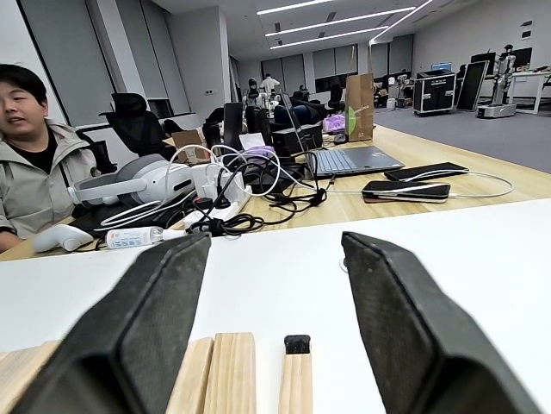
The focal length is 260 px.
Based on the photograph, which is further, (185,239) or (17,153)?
(17,153)

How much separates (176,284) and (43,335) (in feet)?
1.18

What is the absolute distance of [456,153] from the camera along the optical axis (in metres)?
0.77

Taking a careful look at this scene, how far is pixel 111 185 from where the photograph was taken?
0.58m

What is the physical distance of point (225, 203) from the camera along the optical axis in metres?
0.56

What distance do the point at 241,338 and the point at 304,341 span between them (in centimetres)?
5.7

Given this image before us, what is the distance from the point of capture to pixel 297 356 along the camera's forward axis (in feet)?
0.72

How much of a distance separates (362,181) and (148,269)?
0.67 metres

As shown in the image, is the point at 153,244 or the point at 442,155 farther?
the point at 442,155

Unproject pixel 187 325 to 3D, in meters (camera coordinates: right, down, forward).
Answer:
(-0.027, 0.031, 0.080)

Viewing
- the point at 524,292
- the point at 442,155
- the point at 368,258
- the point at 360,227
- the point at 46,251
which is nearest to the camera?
the point at 368,258

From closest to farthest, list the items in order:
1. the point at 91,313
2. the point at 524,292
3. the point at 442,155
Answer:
1. the point at 91,313
2. the point at 524,292
3. the point at 442,155

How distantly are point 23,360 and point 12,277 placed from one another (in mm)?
296

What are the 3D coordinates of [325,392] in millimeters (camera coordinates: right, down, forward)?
(39, 131, 202)

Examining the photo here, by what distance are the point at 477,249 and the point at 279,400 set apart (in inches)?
12.24

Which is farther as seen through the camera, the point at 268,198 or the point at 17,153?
the point at 17,153

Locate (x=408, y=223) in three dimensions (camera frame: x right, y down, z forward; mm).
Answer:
(216, 2, 423)

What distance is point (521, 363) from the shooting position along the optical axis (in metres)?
0.20

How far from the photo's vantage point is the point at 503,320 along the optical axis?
0.24 meters

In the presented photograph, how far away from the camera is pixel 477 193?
0.50 metres

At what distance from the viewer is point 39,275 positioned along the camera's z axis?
1.442 ft

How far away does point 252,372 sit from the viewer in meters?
0.21

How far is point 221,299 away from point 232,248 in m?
0.12
